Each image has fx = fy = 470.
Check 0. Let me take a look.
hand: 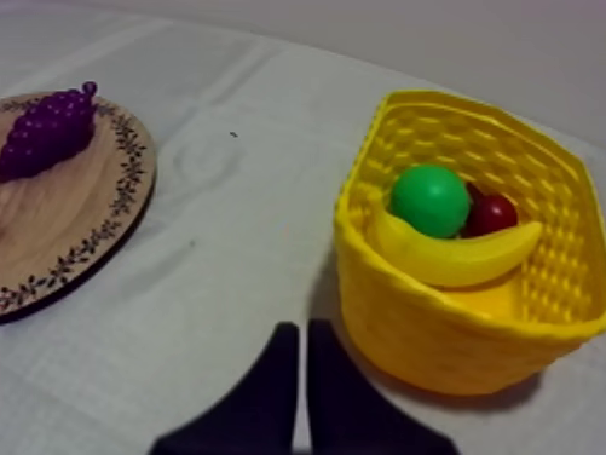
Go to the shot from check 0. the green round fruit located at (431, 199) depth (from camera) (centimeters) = 34.9
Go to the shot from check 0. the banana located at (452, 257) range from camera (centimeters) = 33.9
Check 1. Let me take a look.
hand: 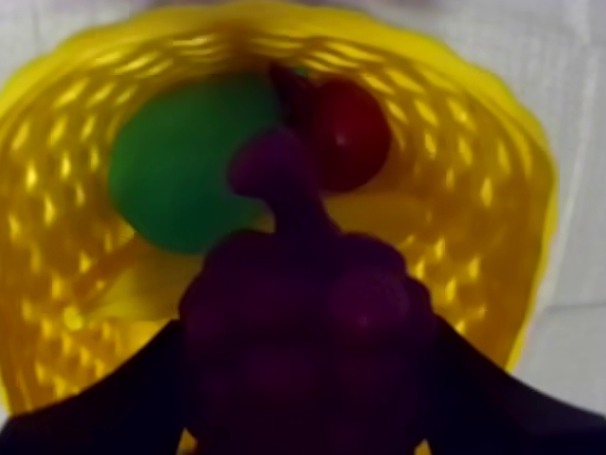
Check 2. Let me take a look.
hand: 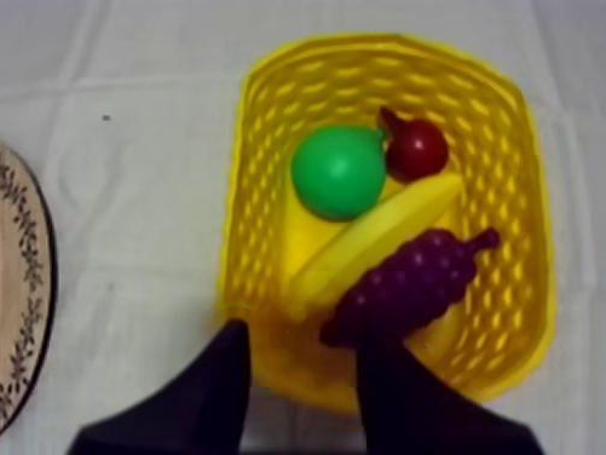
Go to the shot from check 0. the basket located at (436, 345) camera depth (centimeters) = 23.9
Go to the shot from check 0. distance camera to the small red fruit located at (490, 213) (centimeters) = 37.3
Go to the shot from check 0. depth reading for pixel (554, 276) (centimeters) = 32.0
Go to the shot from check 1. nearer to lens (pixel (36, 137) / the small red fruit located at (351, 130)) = pixel (36, 137)
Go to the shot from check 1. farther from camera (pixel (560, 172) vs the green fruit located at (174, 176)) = pixel (560, 172)
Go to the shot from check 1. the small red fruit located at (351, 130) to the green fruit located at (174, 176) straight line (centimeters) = 6.9
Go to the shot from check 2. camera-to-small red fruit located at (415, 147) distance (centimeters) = 32.2
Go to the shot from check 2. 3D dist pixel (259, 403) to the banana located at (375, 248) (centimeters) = 13.3
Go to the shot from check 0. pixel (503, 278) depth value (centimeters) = 37.0
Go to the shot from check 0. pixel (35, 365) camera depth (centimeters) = 26.2
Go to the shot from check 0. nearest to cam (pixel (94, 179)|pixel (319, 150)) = pixel (94, 179)
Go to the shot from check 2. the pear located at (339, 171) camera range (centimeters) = 30.1
